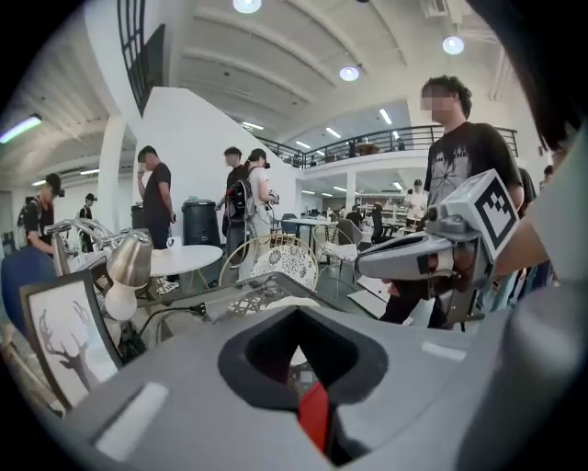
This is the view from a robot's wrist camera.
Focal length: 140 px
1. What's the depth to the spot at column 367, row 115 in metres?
3.94 m
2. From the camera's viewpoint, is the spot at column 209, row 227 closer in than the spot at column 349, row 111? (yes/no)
Yes
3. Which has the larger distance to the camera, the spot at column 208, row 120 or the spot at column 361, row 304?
The spot at column 208, row 120
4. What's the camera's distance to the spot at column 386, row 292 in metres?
1.36 m
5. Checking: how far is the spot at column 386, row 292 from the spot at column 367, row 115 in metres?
6.12 m
